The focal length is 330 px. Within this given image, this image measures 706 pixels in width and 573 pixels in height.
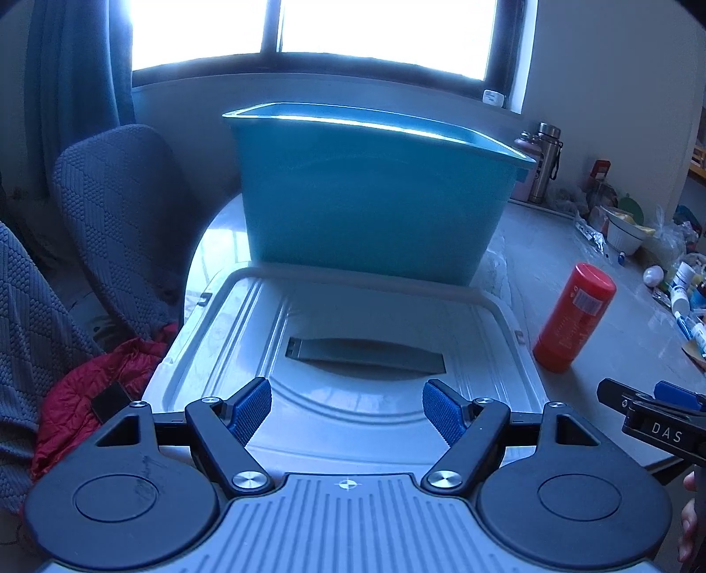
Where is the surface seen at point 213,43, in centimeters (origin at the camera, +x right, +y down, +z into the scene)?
(-42.6, -81.6, 72.2)

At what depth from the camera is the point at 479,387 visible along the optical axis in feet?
0.815

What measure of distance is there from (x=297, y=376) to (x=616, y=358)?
0.381m

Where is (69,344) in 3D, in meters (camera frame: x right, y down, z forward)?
(-0.530, 0.072, 0.455)

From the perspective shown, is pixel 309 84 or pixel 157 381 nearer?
pixel 157 381

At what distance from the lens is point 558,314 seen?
0.880 ft

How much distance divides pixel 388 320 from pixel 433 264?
0.092 meters

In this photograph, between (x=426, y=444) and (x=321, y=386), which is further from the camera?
(x=321, y=386)

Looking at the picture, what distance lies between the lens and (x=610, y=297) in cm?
23.1

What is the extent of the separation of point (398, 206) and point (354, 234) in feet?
0.175

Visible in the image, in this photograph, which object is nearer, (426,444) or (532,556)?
(532,556)

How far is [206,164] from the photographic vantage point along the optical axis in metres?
0.833

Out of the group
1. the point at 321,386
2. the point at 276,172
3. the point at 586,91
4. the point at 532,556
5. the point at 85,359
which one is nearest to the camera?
the point at 532,556

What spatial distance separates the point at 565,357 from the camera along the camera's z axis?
0.899ft

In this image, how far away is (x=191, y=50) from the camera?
2.387 ft

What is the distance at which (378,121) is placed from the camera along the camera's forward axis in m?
0.429

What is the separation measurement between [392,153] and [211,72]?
88.9cm

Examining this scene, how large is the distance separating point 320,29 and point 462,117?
50.0cm

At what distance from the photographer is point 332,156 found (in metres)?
0.271

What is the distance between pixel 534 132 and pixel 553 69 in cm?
21.3

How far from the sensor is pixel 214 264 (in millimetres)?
364

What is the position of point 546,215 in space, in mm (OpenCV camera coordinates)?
(498, -229, 715)

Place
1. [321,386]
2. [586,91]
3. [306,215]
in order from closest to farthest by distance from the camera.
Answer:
[321,386], [306,215], [586,91]
